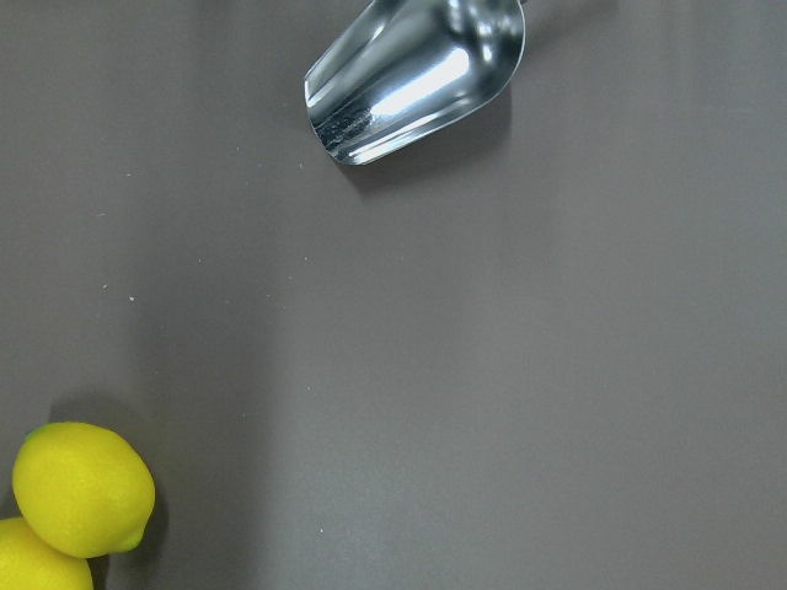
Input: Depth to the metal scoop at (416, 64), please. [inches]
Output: It's about 14.2 inches away.
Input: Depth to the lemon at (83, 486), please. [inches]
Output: It's about 12.6 inches away.
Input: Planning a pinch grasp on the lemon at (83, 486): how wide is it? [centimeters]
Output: About 8.0 centimeters, judging by the image.
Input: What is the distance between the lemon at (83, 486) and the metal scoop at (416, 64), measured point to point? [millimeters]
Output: About 320 millimeters, straight-line.
